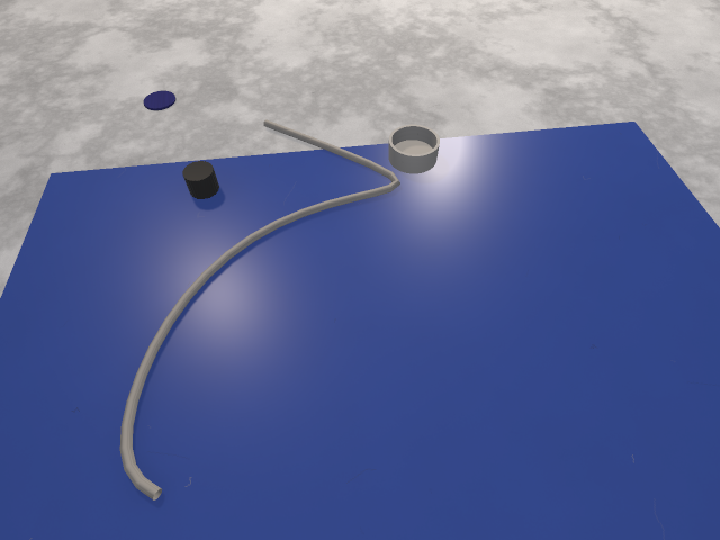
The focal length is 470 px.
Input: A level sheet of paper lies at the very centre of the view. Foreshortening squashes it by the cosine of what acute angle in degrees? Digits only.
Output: 37
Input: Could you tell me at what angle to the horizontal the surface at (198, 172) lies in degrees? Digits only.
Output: 0
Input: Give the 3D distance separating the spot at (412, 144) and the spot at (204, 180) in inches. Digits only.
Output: 5.5
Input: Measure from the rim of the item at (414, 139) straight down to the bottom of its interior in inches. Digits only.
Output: 0.4
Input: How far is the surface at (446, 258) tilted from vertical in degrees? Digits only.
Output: 90
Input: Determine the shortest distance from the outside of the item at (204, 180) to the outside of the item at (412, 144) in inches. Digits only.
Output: 4.4
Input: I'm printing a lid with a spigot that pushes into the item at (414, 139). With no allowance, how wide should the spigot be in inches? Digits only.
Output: 1.2
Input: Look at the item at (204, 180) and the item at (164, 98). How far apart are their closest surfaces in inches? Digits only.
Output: 3.6
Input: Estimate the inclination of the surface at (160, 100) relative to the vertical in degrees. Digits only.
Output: 90
